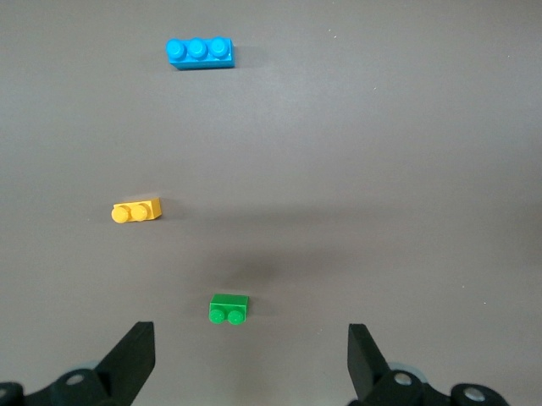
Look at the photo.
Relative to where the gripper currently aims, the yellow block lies 7.8 inches left and 1.0 inches up.
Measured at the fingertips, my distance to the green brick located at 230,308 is 16.4 inches.
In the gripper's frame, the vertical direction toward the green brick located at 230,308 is down.
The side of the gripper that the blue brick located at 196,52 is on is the left.
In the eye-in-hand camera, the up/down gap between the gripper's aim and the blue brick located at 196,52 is 10.2 inches up.
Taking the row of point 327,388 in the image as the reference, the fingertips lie above it.
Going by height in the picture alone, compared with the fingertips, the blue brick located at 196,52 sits higher.
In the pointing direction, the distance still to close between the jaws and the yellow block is 14.0 inches.
